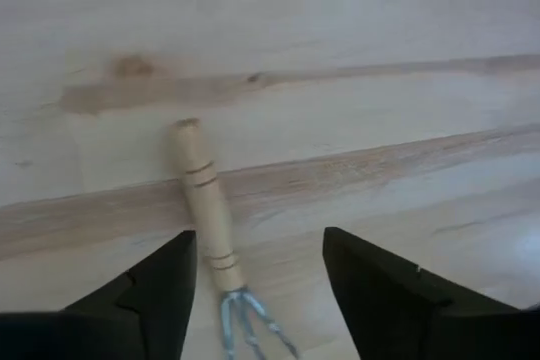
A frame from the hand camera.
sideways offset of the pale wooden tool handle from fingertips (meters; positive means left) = 0.02
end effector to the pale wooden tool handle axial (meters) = 0.07
